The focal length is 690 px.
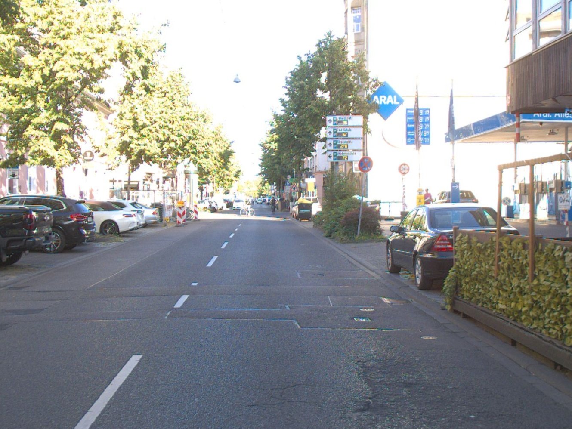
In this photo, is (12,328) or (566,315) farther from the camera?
(12,328)

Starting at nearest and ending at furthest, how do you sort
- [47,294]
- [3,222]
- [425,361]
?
1. [425,361]
2. [47,294]
3. [3,222]

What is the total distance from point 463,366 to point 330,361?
128 centimetres

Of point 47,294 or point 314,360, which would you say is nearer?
point 314,360

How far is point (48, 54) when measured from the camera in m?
22.6

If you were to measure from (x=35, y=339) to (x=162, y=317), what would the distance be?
1.75m

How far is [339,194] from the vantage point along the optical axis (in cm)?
3186

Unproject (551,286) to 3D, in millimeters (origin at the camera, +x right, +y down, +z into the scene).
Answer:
(2552, 657, 6700)

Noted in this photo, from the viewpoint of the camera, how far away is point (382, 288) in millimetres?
12324

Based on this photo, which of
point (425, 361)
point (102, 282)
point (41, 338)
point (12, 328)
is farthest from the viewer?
point (102, 282)

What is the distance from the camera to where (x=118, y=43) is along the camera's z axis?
73.5ft

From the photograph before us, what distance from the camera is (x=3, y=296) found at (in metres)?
11.8

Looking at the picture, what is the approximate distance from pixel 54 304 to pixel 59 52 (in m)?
14.1

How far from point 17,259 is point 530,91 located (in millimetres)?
12875

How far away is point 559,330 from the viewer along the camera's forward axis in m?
6.58

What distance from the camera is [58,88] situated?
24.0 m

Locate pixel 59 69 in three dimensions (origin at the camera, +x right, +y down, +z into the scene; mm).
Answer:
(-7143, -4370, 21809)

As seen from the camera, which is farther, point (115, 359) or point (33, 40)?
point (33, 40)

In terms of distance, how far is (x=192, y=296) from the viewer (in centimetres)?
1105

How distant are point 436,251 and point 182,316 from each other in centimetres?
458

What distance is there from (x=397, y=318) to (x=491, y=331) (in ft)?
4.56

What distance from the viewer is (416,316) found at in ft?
30.8

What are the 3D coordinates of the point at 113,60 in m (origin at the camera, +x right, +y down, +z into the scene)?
(-5.61, -4.79, 22.49)
